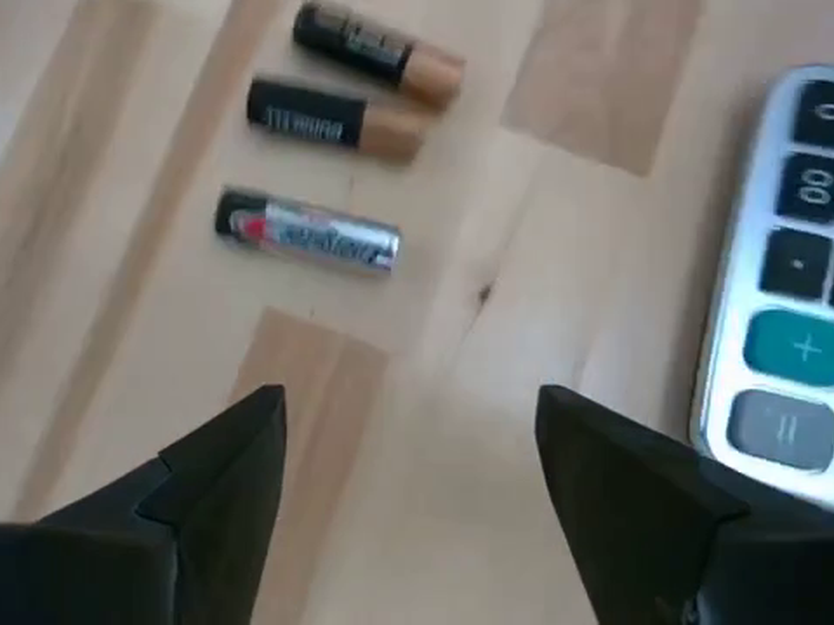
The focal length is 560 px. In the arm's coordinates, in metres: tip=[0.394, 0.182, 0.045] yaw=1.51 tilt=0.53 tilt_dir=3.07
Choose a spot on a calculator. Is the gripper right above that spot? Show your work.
Calculator: at (798, 400)
Going straight down, the gripper lands at: (395, 410)
Gap right in the image ≈ 0.099 m
Gap up in the image ≈ 0.003 m
Image right, in the arm's axes = (cos(yaw), sin(yaw)) = (cos(1.51), sin(1.51)) = (0.061, 0.998)
Image up, in the arm's axes = (-sin(yaw), cos(yaw)) = (-0.998, 0.061)
Move = gap right * image right + gap up * image up = 0.099 * (0.061, 0.998) + 0.003 * (-0.998, 0.061) = (0.003, 0.099) m
New position = tip + move = (0.394, 0.182) + (0.003, 0.099) = (0.397, 0.281) m
Length of the move = sqrt(0.003^2 + 0.099^2) = 0.099 m
Lined up (within 0.02 m)? 0.099 >= 0.02, so no
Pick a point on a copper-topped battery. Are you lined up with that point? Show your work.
Copper-topped battery: at (343, 35)
Going straight down, the gripper lands at: (395, 410)
Gap right in the image ≈ -0.015 m
Gap up in the image ≈ 0.103 m
Image right, in the arm's axes = (cos(yaw), sin(yaw)) = (cos(1.51), sin(1.51)) = (0.061, 0.998)
Image up, in the arm's axes = (-sin(yaw), cos(yaw)) = (-0.998, 0.061)
Move = gap right * image right + gap up * image up = -0.015 * (0.061, 0.998) + 0.103 * (-0.998, 0.061) = (-0.104, -0.009) m
New position = tip + move = (0.394, 0.182) + (-0.104, -0.009) = (0.290, 0.173) m
Length of the move = sqrt((-0.104)^2 + (-0.009)^2) = 0.104 m
Lined up (within 0.02 m)? 0.104 >= 0.02, so no
